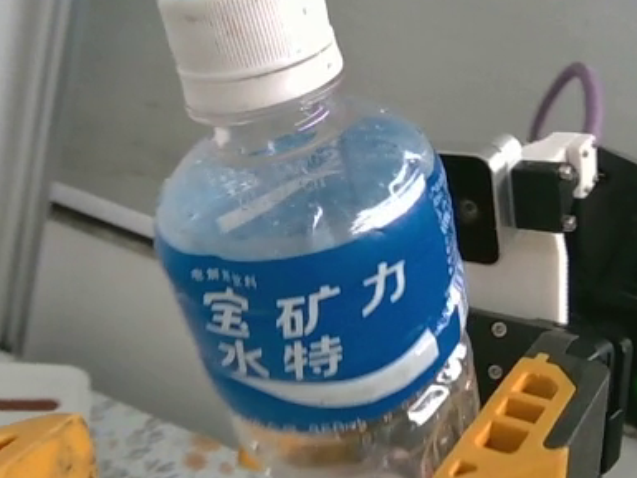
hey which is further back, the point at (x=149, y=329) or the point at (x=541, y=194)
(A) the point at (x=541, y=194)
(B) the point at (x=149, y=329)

(B) the point at (x=149, y=329)

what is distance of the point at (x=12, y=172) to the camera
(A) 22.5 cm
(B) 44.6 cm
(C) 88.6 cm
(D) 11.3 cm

(C) 88.6 cm

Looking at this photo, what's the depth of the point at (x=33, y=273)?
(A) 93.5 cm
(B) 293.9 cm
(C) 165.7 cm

(A) 93.5 cm

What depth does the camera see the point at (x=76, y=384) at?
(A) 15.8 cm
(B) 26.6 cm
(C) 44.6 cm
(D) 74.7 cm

(D) 74.7 cm

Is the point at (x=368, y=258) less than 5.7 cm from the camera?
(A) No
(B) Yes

(A) No

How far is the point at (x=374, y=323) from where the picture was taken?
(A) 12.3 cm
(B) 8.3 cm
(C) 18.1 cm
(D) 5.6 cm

(A) 12.3 cm

